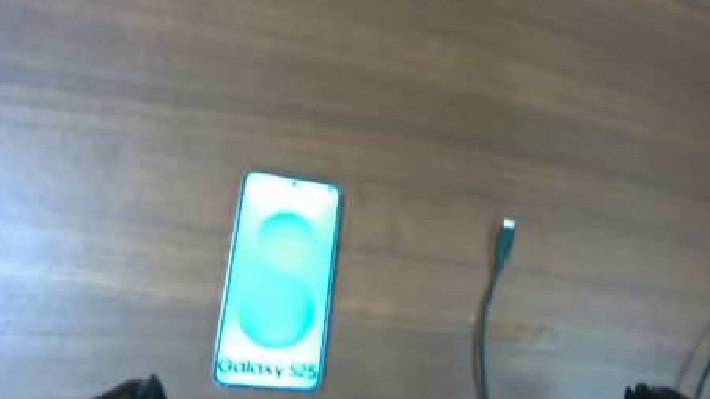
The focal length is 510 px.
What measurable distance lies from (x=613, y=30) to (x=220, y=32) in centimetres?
38.0

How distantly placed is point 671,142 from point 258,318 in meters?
0.43

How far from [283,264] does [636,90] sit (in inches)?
15.39

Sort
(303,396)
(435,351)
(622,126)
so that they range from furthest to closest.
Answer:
1. (622,126)
2. (435,351)
3. (303,396)

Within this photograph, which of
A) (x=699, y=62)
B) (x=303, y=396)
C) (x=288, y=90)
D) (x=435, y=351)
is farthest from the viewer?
(x=699, y=62)

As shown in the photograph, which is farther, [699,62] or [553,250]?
[699,62]

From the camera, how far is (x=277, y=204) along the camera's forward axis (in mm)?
366

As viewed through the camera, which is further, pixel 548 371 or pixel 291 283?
pixel 548 371

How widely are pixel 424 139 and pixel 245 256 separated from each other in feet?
0.56

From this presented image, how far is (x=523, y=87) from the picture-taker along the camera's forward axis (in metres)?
0.46

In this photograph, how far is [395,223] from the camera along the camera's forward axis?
393 mm

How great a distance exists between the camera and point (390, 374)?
0.36 metres

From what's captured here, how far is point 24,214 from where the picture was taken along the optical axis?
0.34 m

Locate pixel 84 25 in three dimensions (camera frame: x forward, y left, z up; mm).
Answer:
(376, 185, 119)

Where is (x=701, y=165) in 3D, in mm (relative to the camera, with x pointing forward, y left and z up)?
(490, -355, 35)

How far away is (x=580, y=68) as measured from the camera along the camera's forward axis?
1.572ft

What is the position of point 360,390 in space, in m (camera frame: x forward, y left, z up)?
(0.355, -0.004, -0.135)

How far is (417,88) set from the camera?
428 mm

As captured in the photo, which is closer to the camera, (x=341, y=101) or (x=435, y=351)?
(x=435, y=351)

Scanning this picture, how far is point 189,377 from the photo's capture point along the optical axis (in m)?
0.33

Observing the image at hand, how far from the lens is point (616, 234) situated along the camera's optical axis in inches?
17.39

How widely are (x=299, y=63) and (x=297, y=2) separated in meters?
0.05

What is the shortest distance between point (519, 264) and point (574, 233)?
2.57 inches
